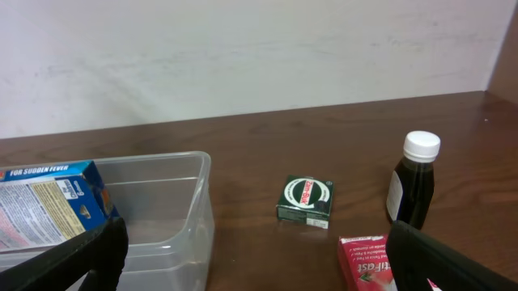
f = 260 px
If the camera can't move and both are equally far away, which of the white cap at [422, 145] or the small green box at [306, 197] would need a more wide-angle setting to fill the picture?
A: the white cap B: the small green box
B
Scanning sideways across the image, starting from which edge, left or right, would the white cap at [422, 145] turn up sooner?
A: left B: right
B
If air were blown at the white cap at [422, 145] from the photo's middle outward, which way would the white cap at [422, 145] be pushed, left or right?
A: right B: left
A
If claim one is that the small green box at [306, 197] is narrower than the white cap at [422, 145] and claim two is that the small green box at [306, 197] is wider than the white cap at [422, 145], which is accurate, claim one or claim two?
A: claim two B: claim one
A
